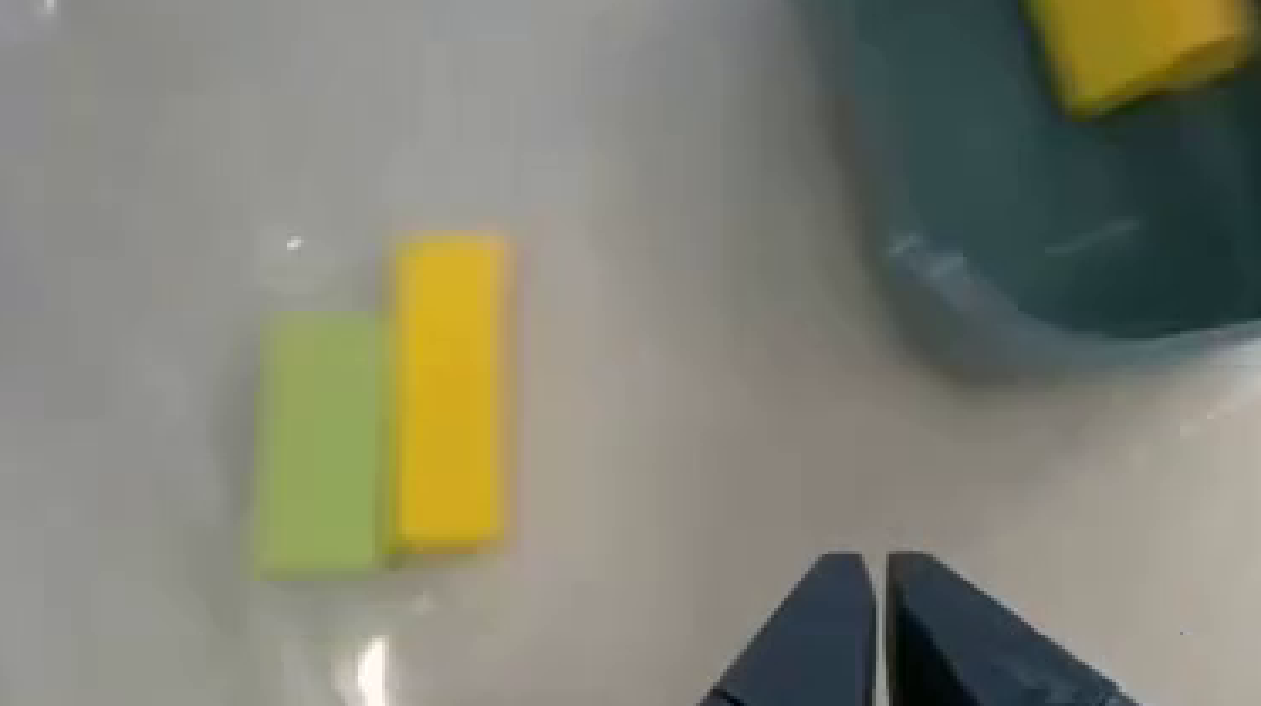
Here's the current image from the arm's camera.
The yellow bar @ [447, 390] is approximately 3 centimeters in width.
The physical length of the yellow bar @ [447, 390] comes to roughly 8 centimeters.
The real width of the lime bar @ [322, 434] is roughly 3 centimeters.
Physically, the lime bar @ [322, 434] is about 6 centimeters in length.
